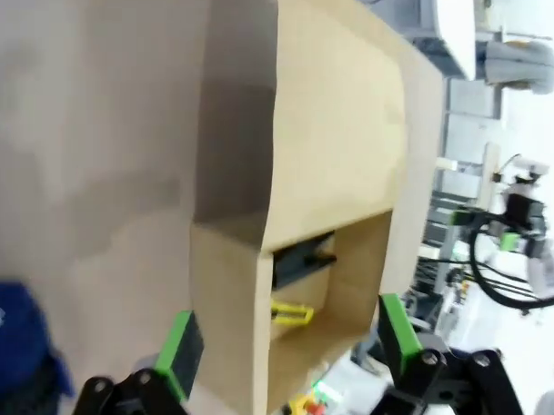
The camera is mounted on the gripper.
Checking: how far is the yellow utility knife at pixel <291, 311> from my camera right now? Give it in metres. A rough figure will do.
Approx. 0.41 metres.
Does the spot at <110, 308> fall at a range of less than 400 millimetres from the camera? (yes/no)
Yes.
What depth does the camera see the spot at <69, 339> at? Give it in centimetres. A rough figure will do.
Approx. 20 centimetres.
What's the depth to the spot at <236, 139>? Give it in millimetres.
Approx. 297 millimetres.
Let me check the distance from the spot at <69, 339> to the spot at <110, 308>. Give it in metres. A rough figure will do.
Approx. 0.04 metres.
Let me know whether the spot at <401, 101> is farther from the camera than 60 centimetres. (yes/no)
No.
